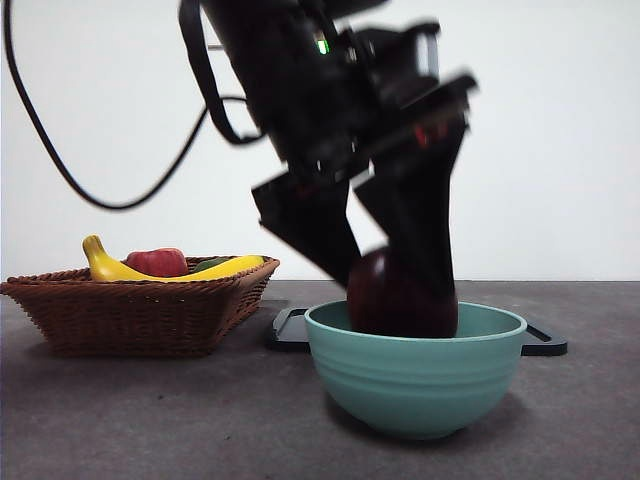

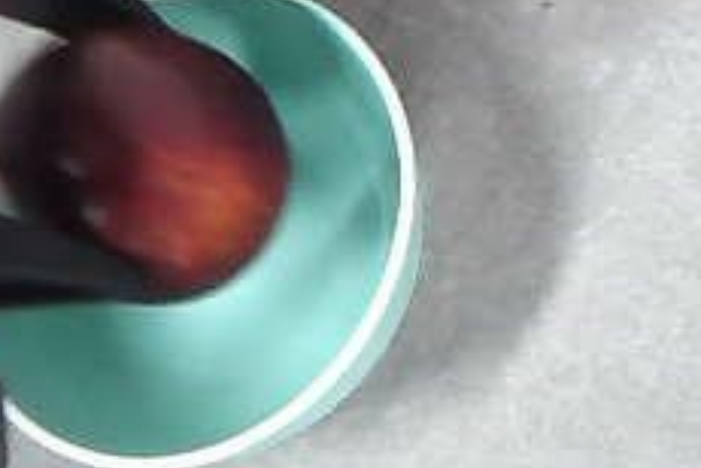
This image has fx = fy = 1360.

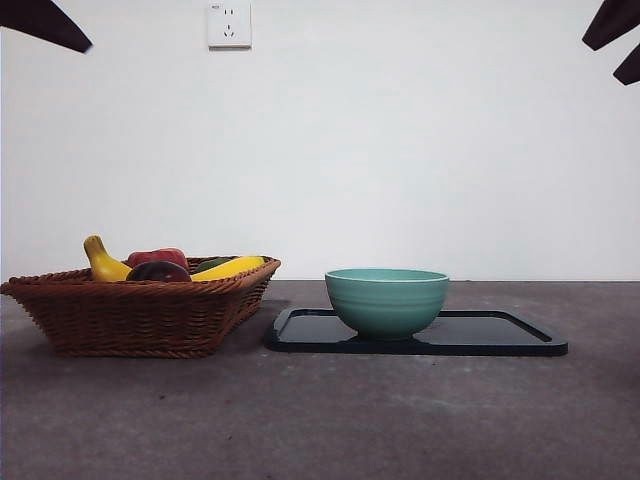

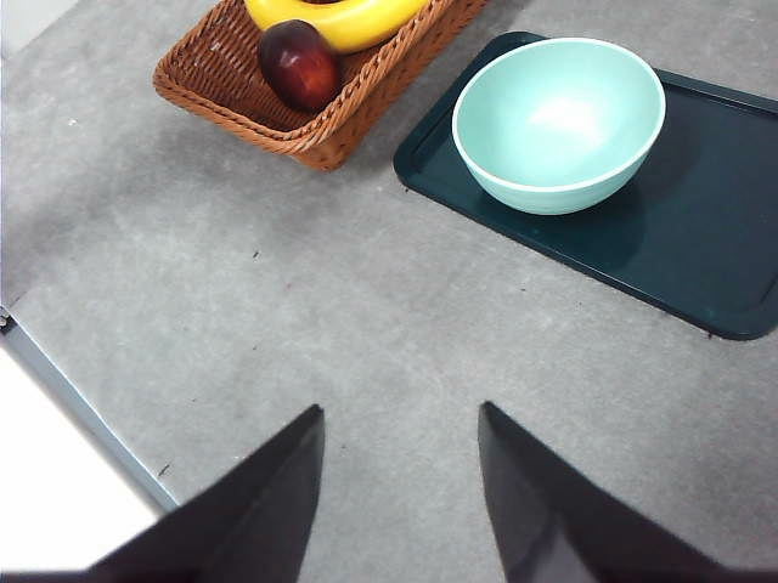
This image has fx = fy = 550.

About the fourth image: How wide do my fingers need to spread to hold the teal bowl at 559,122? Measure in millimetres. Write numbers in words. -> one hundred eighteen millimetres
